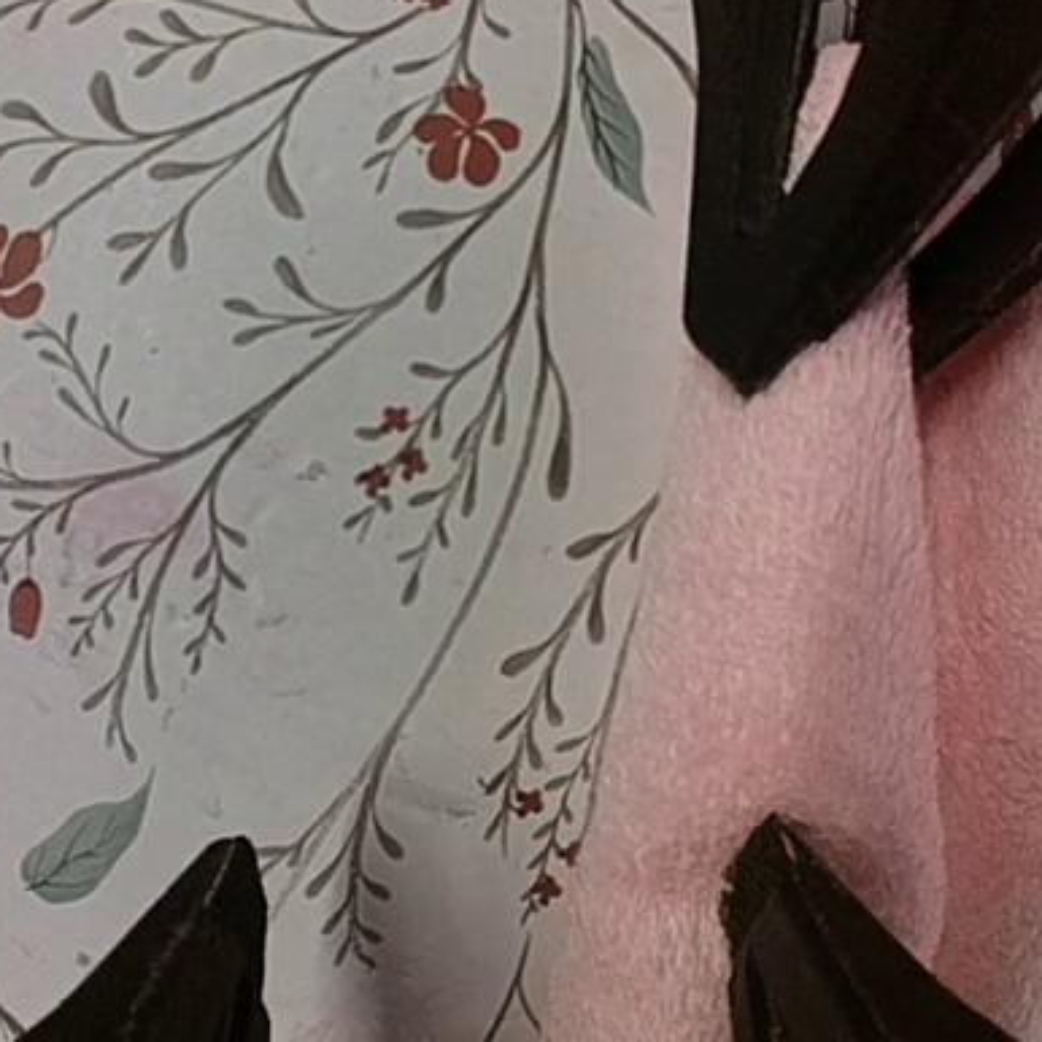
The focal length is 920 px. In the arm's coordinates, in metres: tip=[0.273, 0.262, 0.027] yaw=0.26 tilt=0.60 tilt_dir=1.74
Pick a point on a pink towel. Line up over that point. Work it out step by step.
Pink towel: pixel (1002, 624)
Going straight down, the gripper lands at: (489, 827)
Error right in the image: about 0.070 m
Error up in the image: about 0.024 m
Image right, in the arm's axes = (cos(yaw), sin(yaw)) = (cos(0.26), sin(0.26)) = (0.966, 0.257)
Image up, in the arm's axes = (-sin(yaw), cos(yaw)) = (-0.257, 0.966)
Move = error right * image right + error up * image up = 0.070 * (0.966, 0.257) + 0.024 * (-0.257, 0.966) = (0.061, 0.041) m
New position = tip + move = (0.273, 0.262) + (0.061, 0.041) = (0.334, 0.303) m
Distance to move = sqrt(0.061^2 + 0.041^2) = 0.073 m
Lined up before moving (within 0.02 m)? 0.073 >= 0.02, so no
